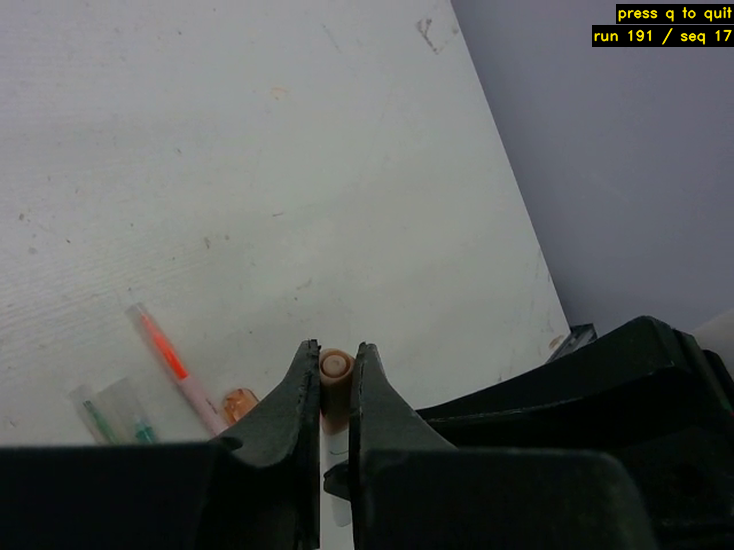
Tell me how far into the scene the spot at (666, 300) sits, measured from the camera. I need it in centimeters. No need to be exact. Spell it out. Sixty centimetres.
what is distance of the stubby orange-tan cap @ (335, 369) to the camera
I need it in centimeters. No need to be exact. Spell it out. Twelve centimetres.
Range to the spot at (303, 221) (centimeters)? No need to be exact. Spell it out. Thirty-six centimetres.
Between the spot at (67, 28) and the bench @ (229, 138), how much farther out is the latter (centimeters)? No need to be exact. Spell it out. Six centimetres.
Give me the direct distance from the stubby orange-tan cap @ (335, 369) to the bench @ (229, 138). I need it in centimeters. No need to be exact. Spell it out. Twenty-six centimetres.
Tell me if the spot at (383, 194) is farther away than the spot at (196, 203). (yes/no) Yes.
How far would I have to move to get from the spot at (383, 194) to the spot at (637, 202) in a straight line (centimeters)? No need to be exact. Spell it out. Thirty-seven centimetres.
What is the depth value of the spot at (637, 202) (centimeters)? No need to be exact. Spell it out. Fifty-nine centimetres.
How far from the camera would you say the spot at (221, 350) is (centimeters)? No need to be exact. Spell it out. Twenty-nine centimetres.
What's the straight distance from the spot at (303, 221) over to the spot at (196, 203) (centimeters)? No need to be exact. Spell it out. Nine centimetres.
